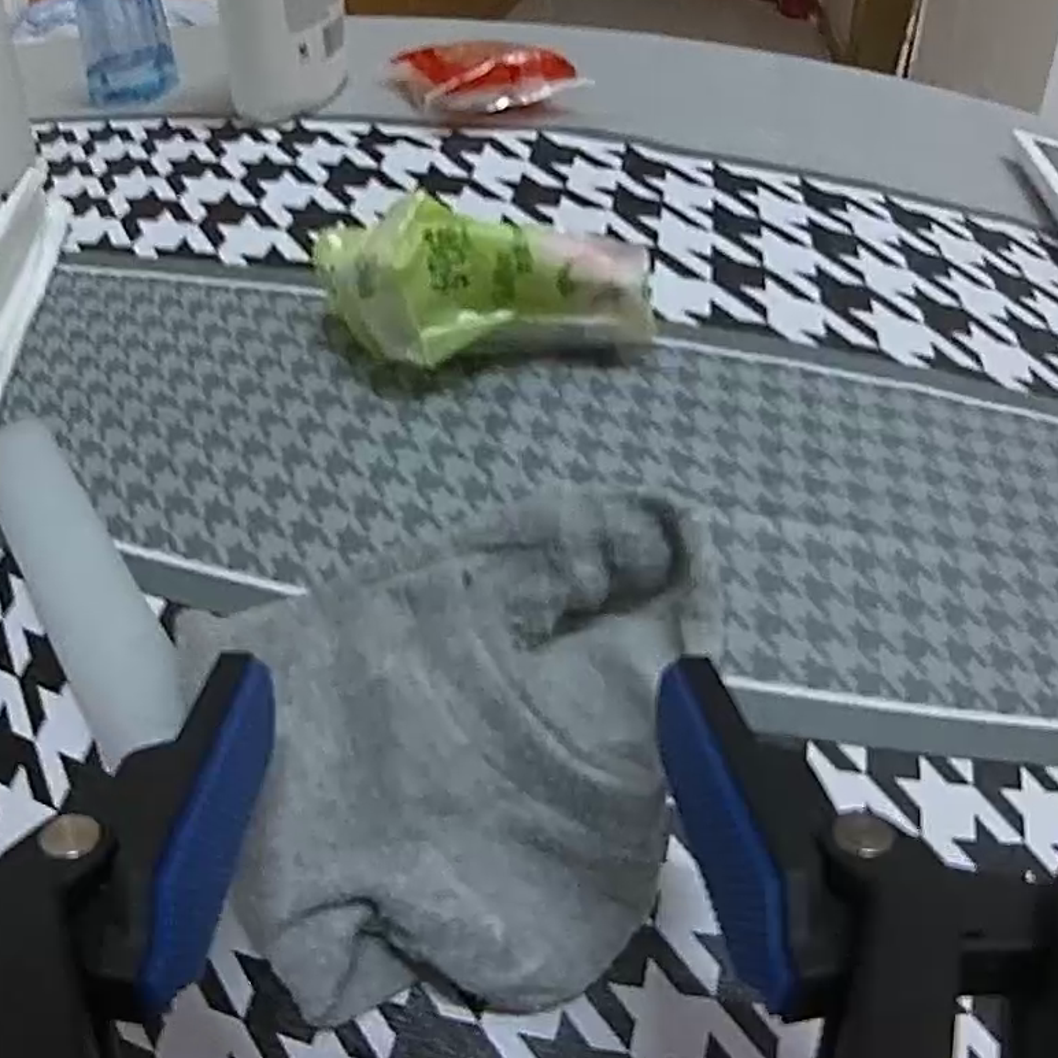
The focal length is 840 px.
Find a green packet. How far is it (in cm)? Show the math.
Location: (428, 285)
Endpoints: (328, 290), (647, 258)
Apparent span = √((647 − 328)² + (290 − 258)²) = 321 px
Physical span ≈ 8.3 cm
Distance from the camera = focal length × physical span / apparent span = 840 × 8.3 / 321 = 21.7 cm
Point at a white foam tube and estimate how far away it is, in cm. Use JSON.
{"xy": [115, 650], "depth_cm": 15.1}
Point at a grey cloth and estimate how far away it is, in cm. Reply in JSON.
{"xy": [465, 792], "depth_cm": 12.3}
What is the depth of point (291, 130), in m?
0.342
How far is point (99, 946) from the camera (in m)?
0.062
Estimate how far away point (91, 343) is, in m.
0.239
